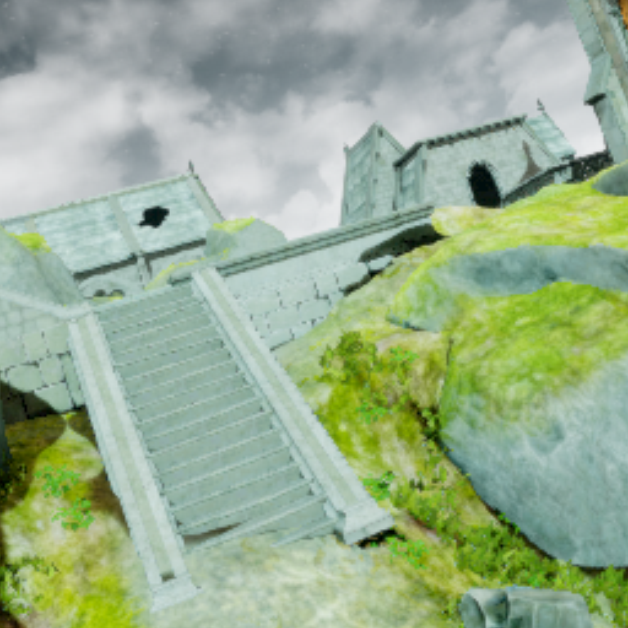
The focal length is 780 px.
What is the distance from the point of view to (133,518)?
10.8 metres

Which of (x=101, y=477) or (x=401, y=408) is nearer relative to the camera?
(x=101, y=477)

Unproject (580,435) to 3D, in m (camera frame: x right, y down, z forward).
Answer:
(3.76, 1.69, 11.06)

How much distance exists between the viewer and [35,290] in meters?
22.4

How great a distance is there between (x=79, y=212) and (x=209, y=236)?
31.7m

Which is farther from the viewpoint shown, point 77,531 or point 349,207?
point 349,207

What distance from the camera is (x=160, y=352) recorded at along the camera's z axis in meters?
14.1

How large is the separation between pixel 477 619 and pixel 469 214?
1129 cm

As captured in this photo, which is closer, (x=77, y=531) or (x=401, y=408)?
(x=77, y=531)

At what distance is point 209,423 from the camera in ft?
41.3

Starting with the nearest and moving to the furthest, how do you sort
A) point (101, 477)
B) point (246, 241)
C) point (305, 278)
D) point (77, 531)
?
point (77, 531), point (101, 477), point (305, 278), point (246, 241)

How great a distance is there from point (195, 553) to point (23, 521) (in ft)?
8.08

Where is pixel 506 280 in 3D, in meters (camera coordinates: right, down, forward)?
(3.58, -0.64, 14.44)

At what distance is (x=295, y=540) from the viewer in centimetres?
1052

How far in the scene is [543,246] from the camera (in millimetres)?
13935

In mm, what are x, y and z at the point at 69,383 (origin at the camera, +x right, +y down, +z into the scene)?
(-4515, 1270, 14735)

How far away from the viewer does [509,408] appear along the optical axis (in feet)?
38.2

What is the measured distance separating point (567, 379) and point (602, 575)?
271 cm

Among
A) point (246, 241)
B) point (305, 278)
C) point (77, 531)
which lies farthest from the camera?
point (246, 241)

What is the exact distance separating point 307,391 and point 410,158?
2882 cm

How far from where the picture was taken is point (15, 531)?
10.7 meters

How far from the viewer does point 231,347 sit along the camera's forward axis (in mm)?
14079

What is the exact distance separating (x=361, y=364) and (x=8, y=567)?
620 centimetres
